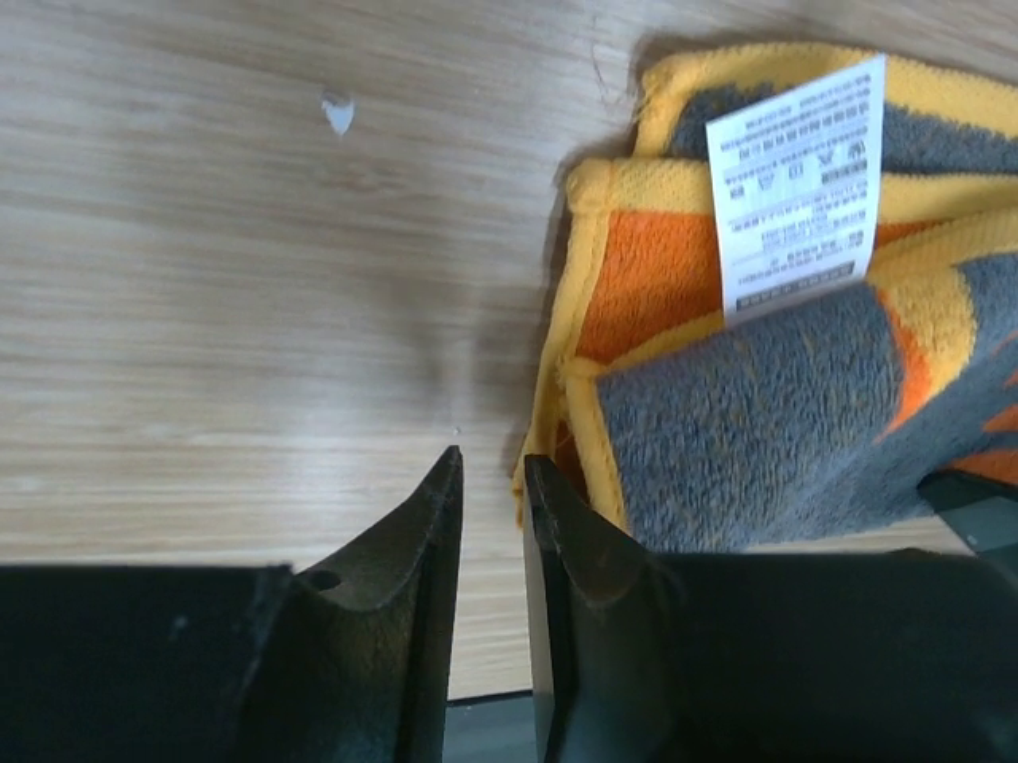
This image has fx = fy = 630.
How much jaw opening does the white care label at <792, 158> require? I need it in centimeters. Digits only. 3.1
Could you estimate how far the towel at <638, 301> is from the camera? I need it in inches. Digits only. 5.3
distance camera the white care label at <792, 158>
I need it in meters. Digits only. 0.111
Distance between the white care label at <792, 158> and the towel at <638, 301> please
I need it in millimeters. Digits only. 40
